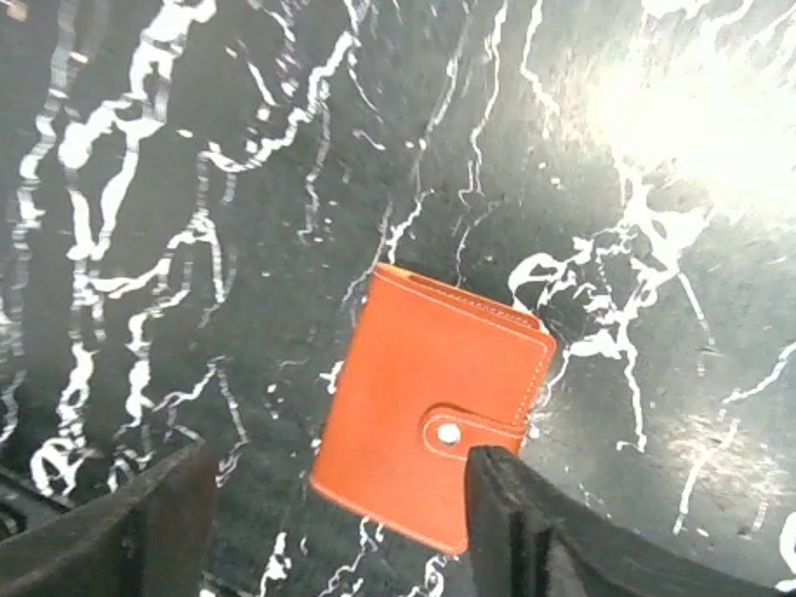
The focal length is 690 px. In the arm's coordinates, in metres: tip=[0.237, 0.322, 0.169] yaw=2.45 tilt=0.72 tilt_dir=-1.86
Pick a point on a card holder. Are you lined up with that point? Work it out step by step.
Card holder: pixel (442, 373)
Going straight down, the gripper lands at: (455, 351)
Error right in the picture ≈ -0.005 m
Error up in the picture ≈ -0.009 m
Picture right, in the arm's axes = (cos(yaw), sin(yaw)) = (cos(2.45), sin(2.45)) = (-0.770, 0.638)
Picture up, in the arm's axes = (-sin(yaw), cos(yaw)) = (-0.638, -0.770)
Move = error right × picture right + error up × picture up = -0.005 × (-0.770, 0.638) + (-0.009) × (-0.638, -0.770) = (0.010, 0.004) m
New position = tip + move = (0.237, 0.322) + (0.010, 0.004) = (0.247, 0.326) m
Distance to move = √(0.010² + 0.004²) = 0.011 m
Lined up (within 0.02 m)? 0.011 < 0.02, so yes
